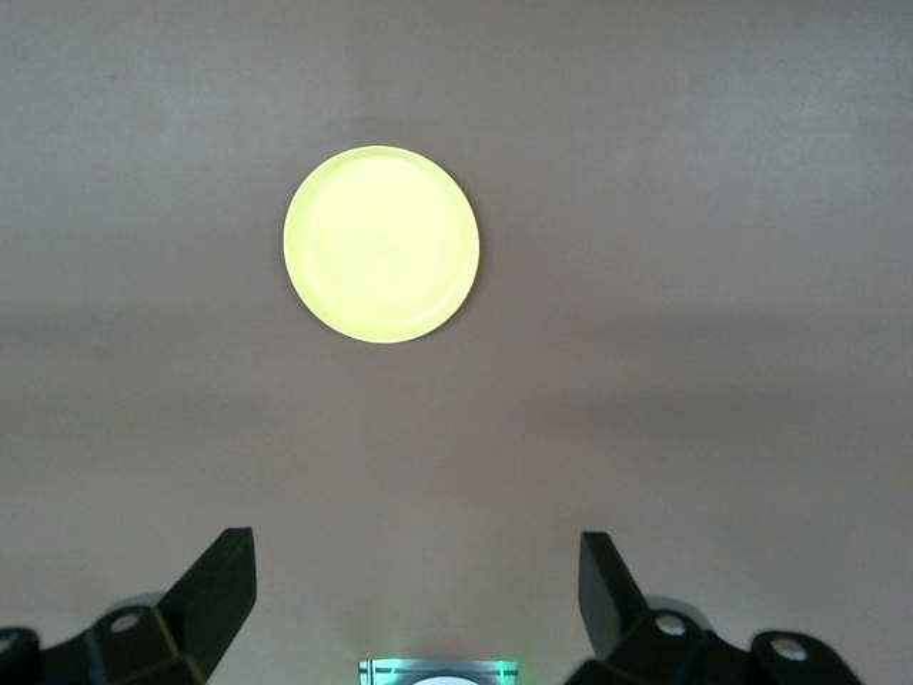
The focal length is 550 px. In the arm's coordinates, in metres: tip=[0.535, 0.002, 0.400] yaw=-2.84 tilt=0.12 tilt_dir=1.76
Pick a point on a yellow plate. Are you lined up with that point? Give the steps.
Yellow plate: at (381, 234)
Where the gripper would land: (450, 311)
Gap right in the image ≈ -0.065 m
Gap up in the image ≈ 0.075 m
Image right, in the arm's axes = (cos(yaw), sin(yaw)) = (cos(-2.84), sin(-2.84)) = (-0.955, -0.297)
Image up, in the arm's axes = (-sin(yaw), cos(yaw)) = (0.297, -0.955)
Move = gap right * image right + gap up * image up = -0.065 * (-0.955, -0.297) + 0.075 * (0.297, -0.955) = (0.084, -0.052) m
Target = tip + move = (0.535, 0.002) + (0.084, -0.052) = (0.619, -0.050) m
Distance to move = sqrt(0.084^2 + (-0.052)^2) = 0.099 m
Lined up (within 0.02 m)? 0.099 >= 0.02, so no
